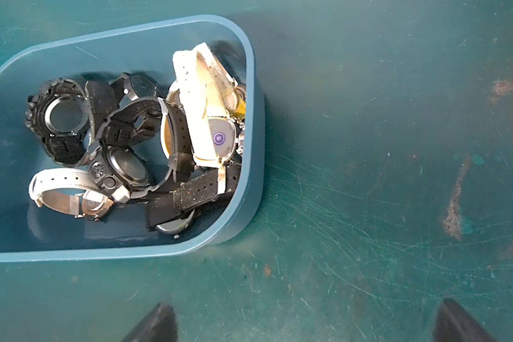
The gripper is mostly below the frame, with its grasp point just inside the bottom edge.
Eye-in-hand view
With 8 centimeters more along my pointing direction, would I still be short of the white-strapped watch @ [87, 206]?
Yes
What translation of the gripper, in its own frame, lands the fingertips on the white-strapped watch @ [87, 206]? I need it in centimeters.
Move the gripper 17.2 centimeters left, 7.0 centimeters down and 15.3 centimeters forward.
